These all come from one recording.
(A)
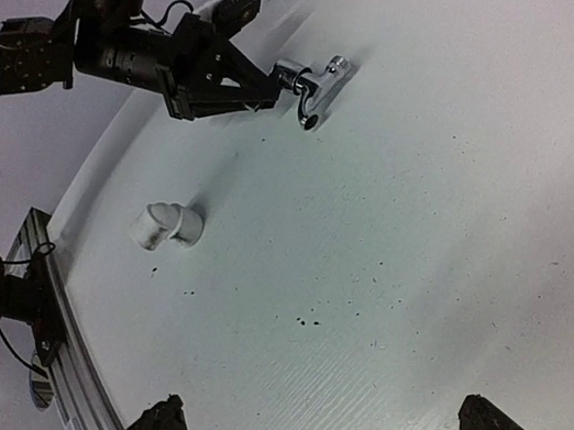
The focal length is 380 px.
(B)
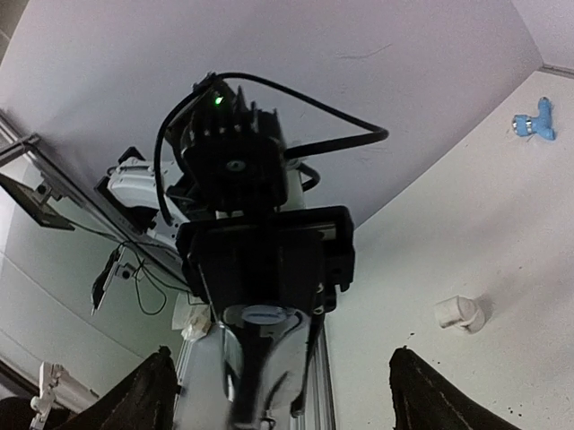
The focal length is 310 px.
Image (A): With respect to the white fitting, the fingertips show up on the right side of the frame.
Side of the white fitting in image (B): right.
